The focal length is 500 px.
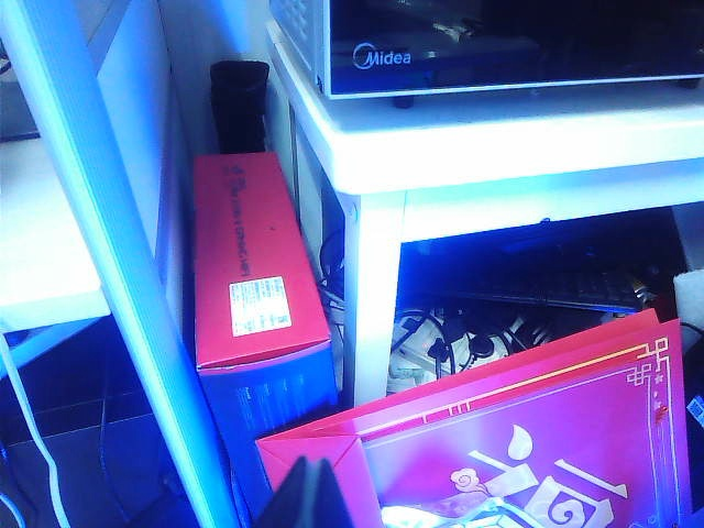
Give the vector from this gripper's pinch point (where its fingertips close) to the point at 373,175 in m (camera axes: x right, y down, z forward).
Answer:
(0.018, -0.106, 0.283)

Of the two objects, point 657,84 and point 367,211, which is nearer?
point 367,211

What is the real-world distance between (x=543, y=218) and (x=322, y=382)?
0.25 metres

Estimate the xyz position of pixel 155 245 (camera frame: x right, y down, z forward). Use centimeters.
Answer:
(-15.9, -1.5, 38.7)

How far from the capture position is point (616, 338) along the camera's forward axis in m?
0.48

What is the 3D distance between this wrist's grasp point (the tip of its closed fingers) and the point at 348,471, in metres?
0.39

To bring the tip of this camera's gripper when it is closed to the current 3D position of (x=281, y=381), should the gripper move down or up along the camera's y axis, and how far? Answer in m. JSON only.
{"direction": "down", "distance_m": 0.062}

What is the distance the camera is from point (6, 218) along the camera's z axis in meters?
0.35

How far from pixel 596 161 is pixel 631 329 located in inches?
7.19

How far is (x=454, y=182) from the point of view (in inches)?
15.49

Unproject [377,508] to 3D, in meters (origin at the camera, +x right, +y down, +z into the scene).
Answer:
(0.016, 0.231, 0.475)

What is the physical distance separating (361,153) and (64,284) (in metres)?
0.21

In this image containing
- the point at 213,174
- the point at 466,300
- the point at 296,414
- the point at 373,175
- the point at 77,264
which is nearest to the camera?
the point at 77,264

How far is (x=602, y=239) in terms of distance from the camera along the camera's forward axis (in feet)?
2.77

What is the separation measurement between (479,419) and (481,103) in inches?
11.58

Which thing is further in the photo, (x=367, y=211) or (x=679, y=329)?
(x=679, y=329)

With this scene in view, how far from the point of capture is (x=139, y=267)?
31.5cm

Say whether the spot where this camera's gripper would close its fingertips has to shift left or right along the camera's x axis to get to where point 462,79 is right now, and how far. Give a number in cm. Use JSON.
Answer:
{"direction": "right", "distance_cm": 9.0}

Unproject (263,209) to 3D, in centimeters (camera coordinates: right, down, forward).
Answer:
(-11.4, -6.5, 58.2)

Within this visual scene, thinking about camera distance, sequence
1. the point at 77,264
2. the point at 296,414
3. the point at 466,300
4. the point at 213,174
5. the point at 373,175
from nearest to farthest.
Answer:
the point at 77,264 < the point at 373,175 < the point at 296,414 < the point at 213,174 < the point at 466,300

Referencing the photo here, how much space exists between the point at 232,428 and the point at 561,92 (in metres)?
0.43

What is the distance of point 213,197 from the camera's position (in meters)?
0.60

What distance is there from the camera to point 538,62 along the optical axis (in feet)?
1.33

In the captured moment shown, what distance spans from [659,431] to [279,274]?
0.41 meters

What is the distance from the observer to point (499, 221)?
452 mm

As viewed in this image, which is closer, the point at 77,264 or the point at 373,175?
the point at 77,264

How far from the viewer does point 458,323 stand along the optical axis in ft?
2.52
